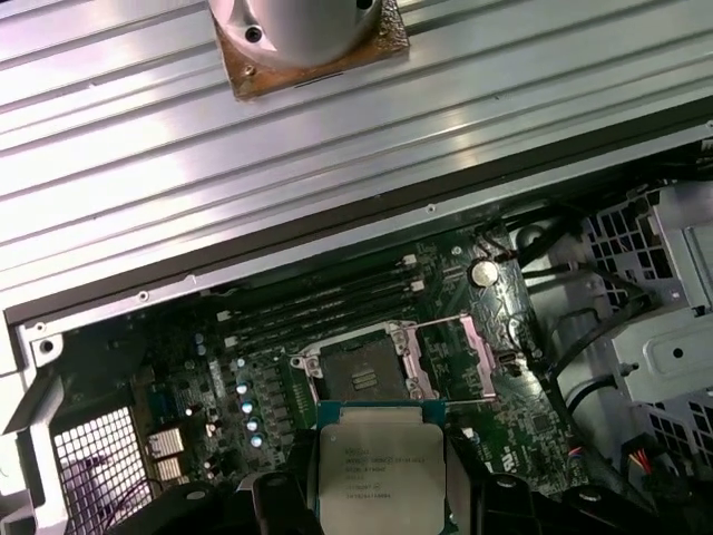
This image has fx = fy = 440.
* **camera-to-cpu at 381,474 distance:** 14.7 cm
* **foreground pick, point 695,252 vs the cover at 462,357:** point 695,252
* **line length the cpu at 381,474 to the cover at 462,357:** 21.0 cm
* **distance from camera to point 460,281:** 34.8 cm
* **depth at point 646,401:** 25.9 cm
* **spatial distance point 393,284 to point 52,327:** 22.3 cm
